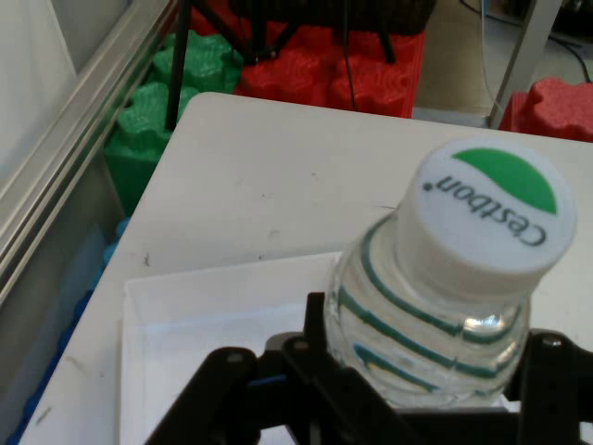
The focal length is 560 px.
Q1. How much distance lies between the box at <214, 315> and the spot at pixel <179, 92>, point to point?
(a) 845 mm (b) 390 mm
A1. b

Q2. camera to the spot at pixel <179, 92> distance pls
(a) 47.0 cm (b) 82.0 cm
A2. b

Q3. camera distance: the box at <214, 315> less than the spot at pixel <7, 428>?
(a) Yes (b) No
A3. a

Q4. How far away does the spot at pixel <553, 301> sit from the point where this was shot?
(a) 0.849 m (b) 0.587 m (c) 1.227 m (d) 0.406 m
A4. b

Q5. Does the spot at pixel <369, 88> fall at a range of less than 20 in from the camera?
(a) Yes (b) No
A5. b

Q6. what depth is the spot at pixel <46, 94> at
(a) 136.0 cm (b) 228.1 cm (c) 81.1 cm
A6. c

